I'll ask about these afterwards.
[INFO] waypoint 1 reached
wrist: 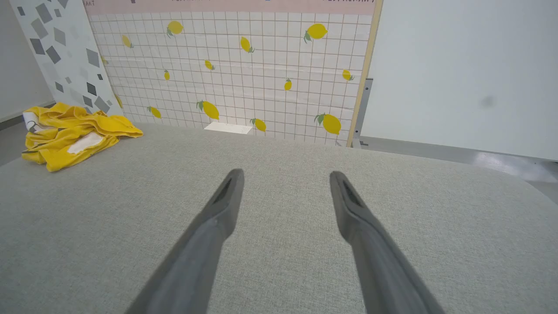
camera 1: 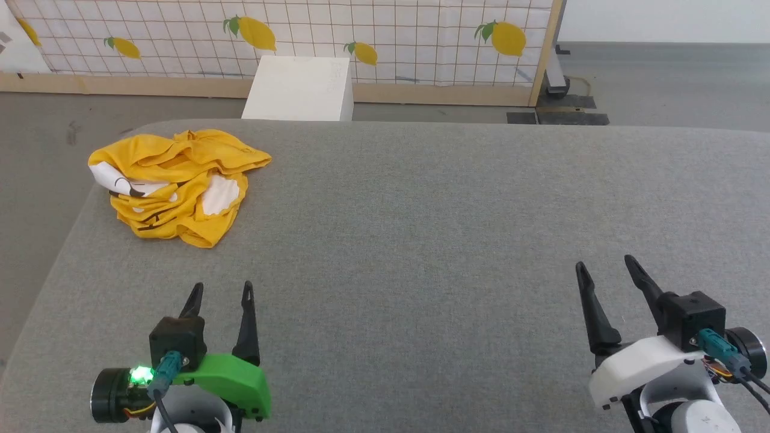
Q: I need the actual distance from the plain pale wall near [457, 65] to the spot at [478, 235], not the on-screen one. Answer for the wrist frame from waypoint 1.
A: 925 mm
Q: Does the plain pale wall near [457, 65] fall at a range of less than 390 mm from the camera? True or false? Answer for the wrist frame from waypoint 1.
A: False
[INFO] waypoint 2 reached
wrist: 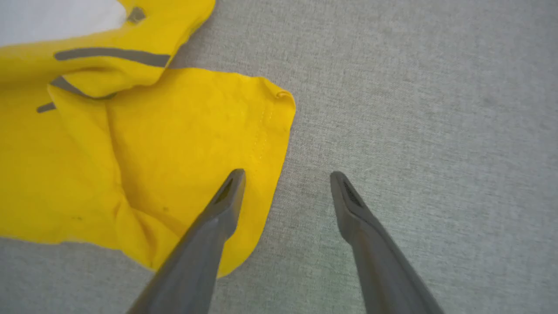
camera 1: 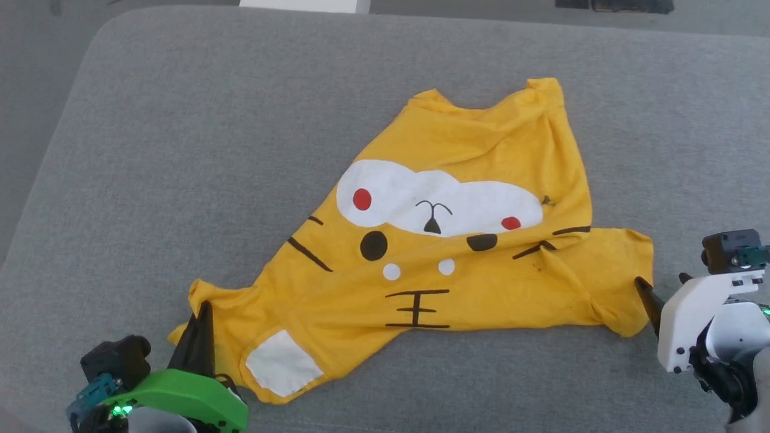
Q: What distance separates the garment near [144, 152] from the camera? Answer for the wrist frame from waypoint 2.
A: 110 mm
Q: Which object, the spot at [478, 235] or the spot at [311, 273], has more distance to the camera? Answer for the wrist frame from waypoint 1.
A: The spot at [478, 235]
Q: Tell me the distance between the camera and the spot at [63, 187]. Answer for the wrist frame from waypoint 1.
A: 329 mm
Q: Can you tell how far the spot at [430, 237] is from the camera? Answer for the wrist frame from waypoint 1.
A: 261 mm
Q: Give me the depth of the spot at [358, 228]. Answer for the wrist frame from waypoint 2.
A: 74 mm
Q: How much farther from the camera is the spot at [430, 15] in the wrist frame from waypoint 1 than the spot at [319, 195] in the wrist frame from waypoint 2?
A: 708 mm
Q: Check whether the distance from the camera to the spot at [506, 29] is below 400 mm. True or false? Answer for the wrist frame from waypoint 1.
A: False
